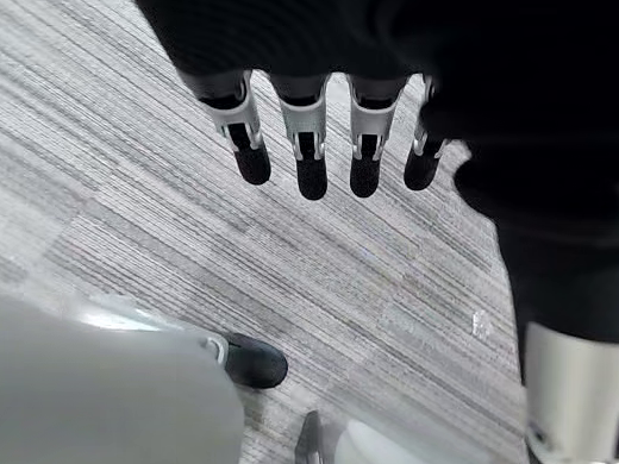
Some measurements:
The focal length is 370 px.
what depth is the point at 139,31 at
(Unit: cm) Round it. Write numbers in words. Answer: fifty-eight centimetres
Distance of the point at 83,133 from the lens in cm? Round it. Write numbers in words. Answer: fifty-five centimetres
Please give distance of the point at 139,31 from the point at 80,200. (Unit: cm) Round it. Write numbers in words. Answer: twenty-six centimetres
Identify the one closer to the camera: the point at 449,336 or the point at 307,51. Answer: the point at 307,51
Let me know the depth of the point at 275,193. (Unit: cm) Round it. Write numbers in words. Answer: fifty-seven centimetres
